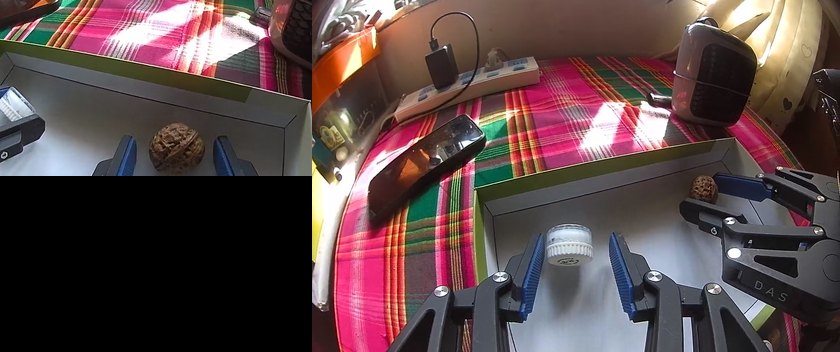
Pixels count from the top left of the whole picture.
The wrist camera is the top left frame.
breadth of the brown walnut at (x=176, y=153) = 29 millimeters
